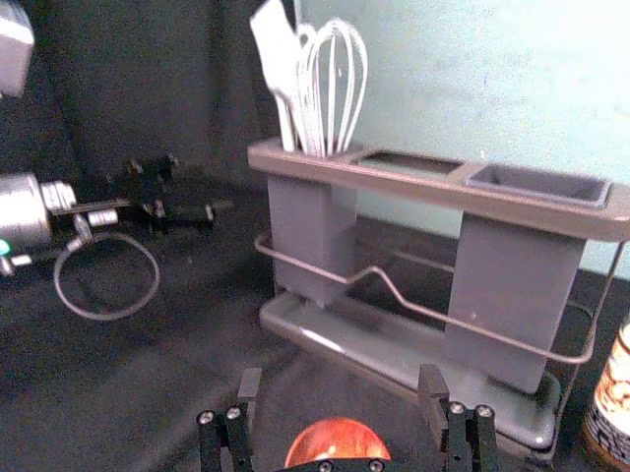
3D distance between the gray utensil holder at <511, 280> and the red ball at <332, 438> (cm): 13.2
